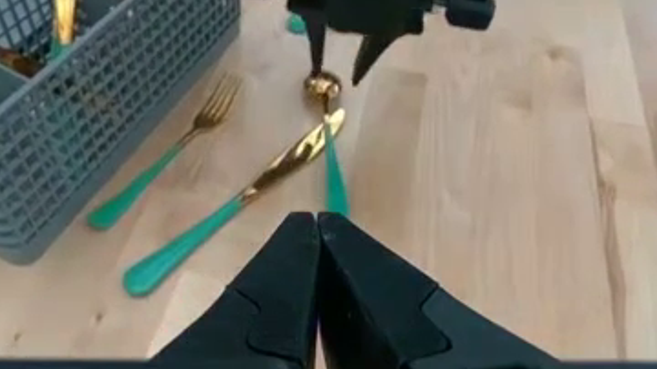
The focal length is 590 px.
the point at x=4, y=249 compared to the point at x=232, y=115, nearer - the point at x=4, y=249
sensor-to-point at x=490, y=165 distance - 0.482m
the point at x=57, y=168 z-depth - 0.367m
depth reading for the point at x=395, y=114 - 0.509m
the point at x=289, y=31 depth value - 0.568m
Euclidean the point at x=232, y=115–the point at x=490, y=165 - 0.212m
